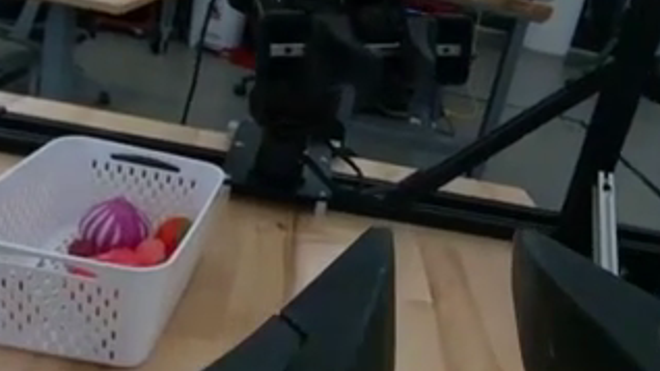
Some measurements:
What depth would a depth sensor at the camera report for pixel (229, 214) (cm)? 72.3 cm
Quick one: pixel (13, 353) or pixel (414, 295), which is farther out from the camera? Pixel (414, 295)
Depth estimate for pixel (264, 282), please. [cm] 61.3 cm
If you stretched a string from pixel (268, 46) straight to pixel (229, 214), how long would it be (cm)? 23.3 cm
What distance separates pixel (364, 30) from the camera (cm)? 56.3 cm
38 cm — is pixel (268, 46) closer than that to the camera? No
